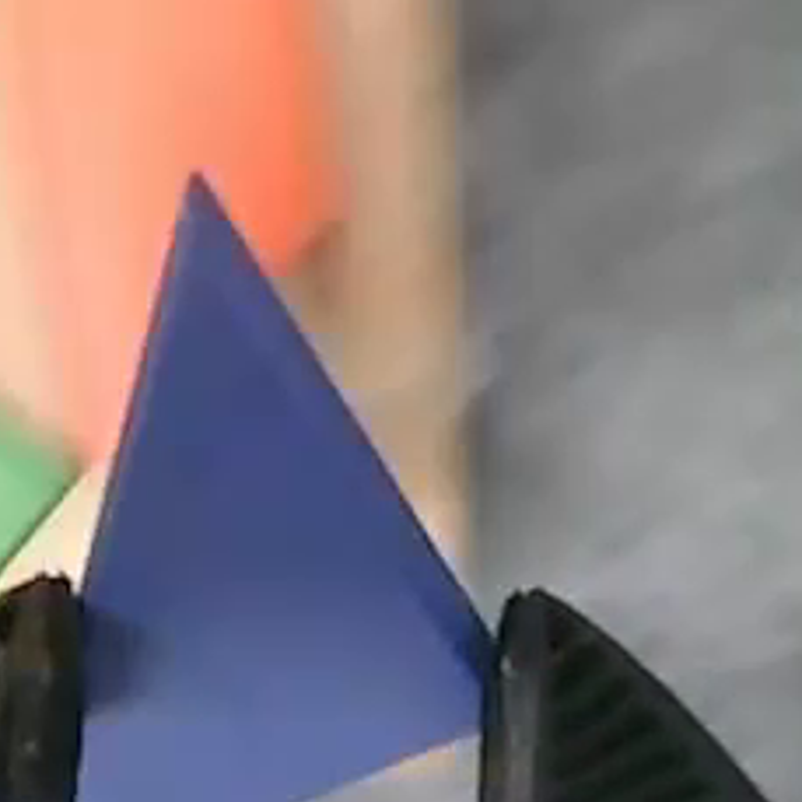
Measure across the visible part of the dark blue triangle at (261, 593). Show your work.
True size ≈ 3.2 cm
Edges: (91, 547), (490, 655)
Apparent size = √((490 − 91)² + (655 − 547)²) = 413 px
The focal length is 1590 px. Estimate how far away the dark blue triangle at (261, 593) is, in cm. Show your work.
Depth = focal length × true size / apparent size = 1590 × 3.2 / 413 = 12.3 cm
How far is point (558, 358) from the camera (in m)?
0.157
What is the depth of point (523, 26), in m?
0.144
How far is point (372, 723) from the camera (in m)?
0.126
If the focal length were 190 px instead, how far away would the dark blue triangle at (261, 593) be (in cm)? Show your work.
Depth = focal length × true size / apparent size = 190 × 3.2 / 413 = 1.5 cm
